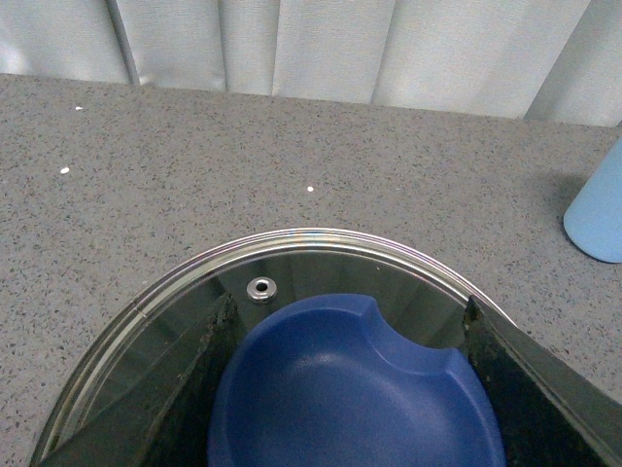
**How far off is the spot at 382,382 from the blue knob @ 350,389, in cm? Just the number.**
0.7

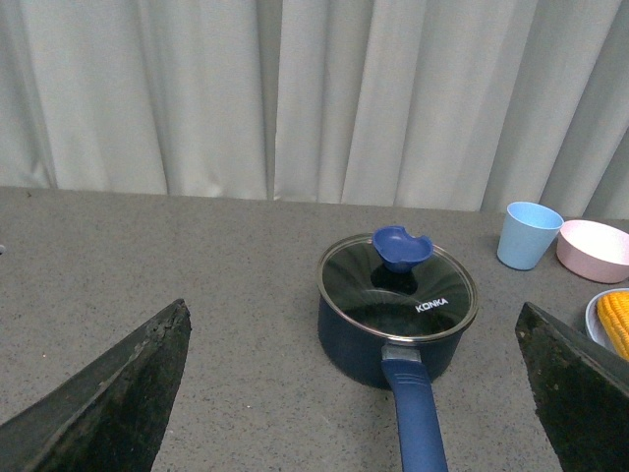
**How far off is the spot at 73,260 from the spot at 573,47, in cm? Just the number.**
80.6

